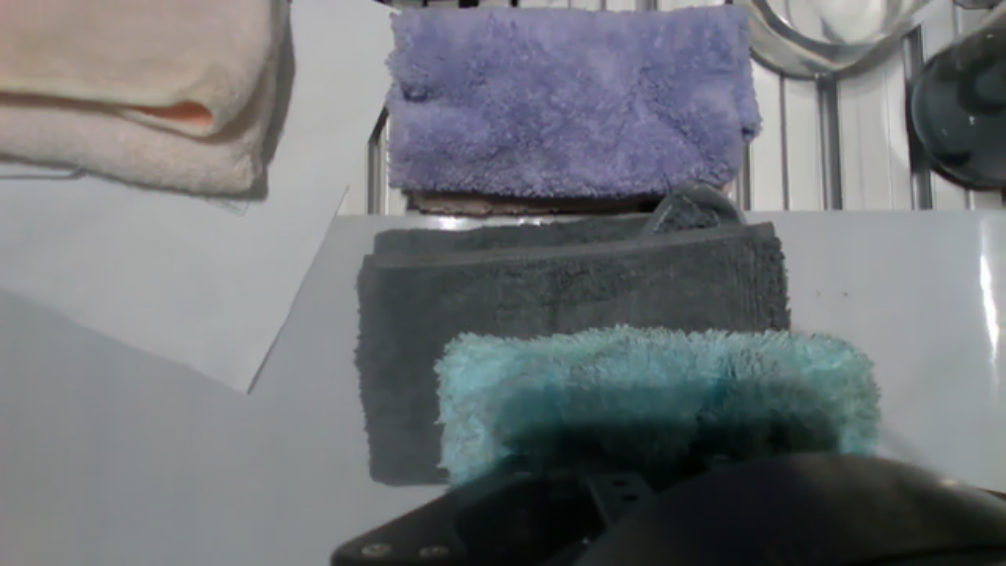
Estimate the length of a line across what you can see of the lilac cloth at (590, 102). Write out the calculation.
Actual size: about 15.5 cm
Endpoints: (389, 105), (755, 101)
Size in pixels = sqrt((755 - 389)^2 + (105 - 101)^2) = 366 px
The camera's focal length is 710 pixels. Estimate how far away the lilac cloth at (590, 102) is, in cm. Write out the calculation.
Depth = focal length * actual size / size in pixels = 710 * 15.5 / 366 = 30.1 cm
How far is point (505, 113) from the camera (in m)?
0.293
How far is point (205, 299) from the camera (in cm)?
35.5
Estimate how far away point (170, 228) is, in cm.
35.9
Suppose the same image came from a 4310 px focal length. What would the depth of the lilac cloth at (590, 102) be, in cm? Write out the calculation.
Depth = focal length * actual size / size in pixels = 4310 * 15.5 / 366 = 182.5 cm
